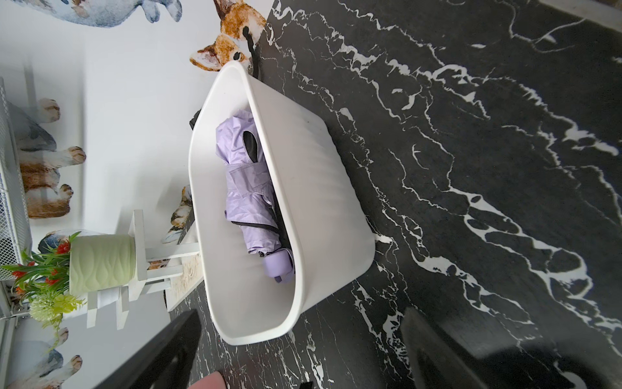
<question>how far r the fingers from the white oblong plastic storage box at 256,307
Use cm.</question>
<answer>The gap is 17.4 centimeters.</answer>
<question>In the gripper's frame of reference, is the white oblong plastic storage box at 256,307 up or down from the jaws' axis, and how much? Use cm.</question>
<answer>It's 12.7 centimeters down in the gripper's frame.</answer>
